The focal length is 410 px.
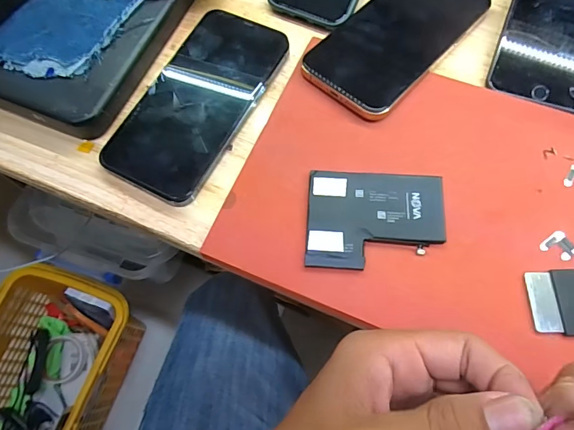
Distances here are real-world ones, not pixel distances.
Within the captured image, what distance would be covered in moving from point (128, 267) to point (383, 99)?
565mm

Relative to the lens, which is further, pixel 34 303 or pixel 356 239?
pixel 34 303

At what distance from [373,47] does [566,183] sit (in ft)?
0.539

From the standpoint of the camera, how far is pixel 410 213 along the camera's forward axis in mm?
264

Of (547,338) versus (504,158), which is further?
(504,158)

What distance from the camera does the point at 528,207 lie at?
0.267 m

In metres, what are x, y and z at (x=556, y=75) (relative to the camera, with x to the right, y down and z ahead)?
(0.195, -0.101, 0.294)

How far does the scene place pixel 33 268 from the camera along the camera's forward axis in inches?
31.76

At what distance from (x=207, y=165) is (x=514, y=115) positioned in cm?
22.2

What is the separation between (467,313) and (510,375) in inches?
3.44

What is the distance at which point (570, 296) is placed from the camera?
244 millimetres

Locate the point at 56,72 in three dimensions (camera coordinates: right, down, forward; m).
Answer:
(-0.164, -0.101, 0.292)

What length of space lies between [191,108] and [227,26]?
0.080 meters

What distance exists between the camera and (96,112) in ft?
0.946

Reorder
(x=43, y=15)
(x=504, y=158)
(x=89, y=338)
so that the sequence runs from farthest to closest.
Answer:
(x=89, y=338) → (x=43, y=15) → (x=504, y=158)

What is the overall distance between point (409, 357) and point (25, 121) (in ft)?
1.002

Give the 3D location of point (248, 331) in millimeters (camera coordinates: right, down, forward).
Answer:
(-49, 147, 513)

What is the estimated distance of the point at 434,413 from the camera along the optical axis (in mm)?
143

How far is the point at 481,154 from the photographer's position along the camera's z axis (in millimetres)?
281

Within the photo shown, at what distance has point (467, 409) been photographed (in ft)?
0.474

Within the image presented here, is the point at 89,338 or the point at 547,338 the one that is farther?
the point at 89,338

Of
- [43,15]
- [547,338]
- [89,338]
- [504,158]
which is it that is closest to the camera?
[547,338]

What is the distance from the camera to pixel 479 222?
26.4cm
